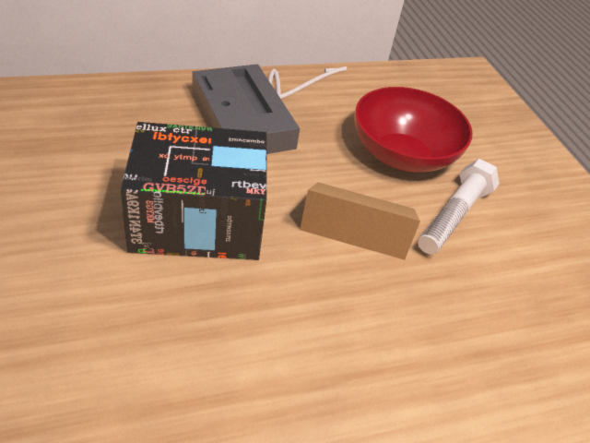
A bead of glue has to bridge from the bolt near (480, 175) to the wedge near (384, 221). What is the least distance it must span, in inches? 0.2
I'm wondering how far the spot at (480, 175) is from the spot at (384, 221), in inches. 5.3
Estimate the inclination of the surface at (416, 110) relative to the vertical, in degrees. 36
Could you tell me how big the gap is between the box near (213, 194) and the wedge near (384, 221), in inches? 1.4
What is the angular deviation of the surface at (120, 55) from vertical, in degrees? 0
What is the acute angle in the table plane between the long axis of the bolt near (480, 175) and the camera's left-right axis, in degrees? 55
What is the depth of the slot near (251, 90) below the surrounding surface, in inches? 0.4
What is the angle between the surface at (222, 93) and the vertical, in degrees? 90
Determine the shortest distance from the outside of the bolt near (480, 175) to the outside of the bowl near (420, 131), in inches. 0.4
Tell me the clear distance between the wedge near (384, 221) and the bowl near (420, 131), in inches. 1.3
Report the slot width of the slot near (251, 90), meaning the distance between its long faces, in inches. 0.6
